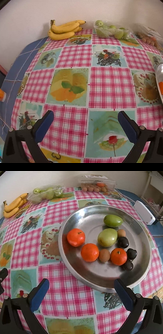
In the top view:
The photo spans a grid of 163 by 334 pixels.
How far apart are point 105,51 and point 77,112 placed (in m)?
0.223

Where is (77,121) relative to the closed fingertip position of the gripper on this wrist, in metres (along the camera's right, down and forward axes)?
(-0.017, 0.042, 0.028)

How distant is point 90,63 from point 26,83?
0.252 meters

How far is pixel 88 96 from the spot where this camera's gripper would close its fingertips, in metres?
0.057

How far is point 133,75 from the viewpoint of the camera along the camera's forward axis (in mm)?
189

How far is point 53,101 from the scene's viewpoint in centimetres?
18.9

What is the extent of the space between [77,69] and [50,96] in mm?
113

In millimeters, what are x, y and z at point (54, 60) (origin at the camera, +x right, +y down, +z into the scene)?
(-106, -83, 277)

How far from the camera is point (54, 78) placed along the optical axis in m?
0.228

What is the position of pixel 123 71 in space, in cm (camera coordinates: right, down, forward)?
(12.0, -3.1, 20.0)

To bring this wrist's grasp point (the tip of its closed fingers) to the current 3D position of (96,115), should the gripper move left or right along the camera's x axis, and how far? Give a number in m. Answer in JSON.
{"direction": "right", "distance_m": 0.025}

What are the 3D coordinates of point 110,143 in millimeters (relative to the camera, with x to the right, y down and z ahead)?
(61, 129, 115)

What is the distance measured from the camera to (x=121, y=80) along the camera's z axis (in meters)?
0.189

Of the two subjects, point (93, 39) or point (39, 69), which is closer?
point (39, 69)

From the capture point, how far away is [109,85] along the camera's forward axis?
7.36 inches

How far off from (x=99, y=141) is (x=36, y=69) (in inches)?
12.34

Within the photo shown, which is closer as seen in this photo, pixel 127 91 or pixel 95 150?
pixel 95 150

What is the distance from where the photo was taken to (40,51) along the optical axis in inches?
13.48

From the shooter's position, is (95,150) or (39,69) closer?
(95,150)

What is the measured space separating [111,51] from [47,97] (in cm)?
25.9

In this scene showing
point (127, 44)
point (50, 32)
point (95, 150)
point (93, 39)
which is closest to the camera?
point (95, 150)

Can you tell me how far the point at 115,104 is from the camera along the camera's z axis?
0.523ft

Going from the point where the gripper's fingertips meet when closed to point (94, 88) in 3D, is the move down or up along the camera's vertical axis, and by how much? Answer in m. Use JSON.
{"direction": "up", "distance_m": 0.029}

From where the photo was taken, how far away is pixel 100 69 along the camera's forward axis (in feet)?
0.713

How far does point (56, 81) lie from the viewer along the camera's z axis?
22.1 centimetres

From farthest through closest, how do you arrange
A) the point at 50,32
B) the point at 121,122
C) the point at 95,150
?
the point at 50,32, the point at 95,150, the point at 121,122

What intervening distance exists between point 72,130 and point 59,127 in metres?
0.032
